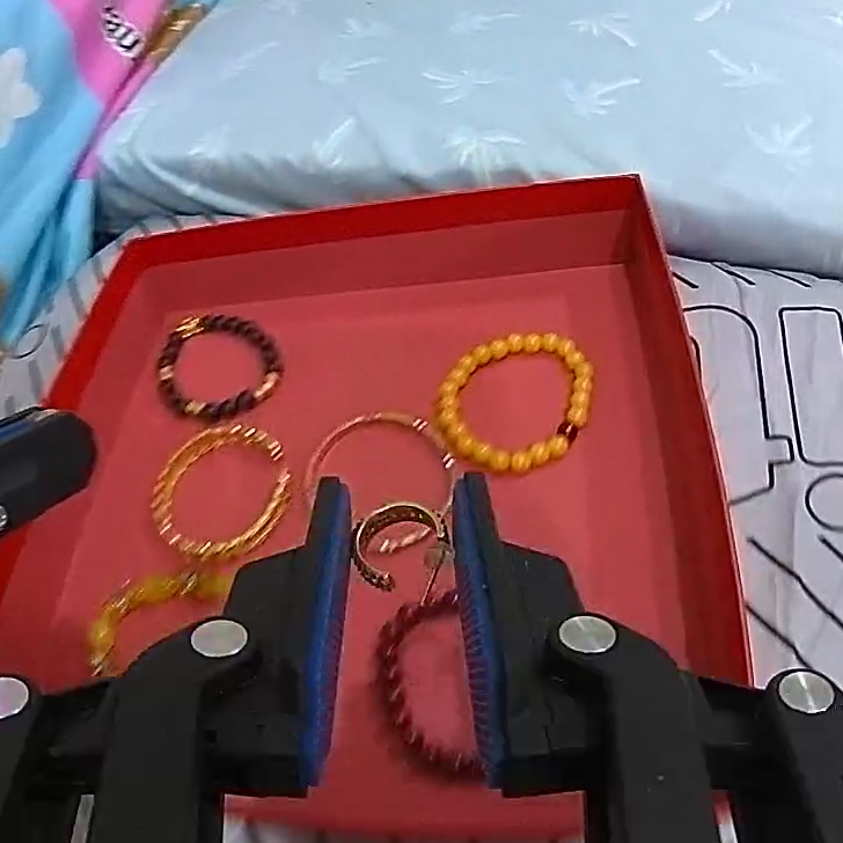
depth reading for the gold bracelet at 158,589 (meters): 0.240
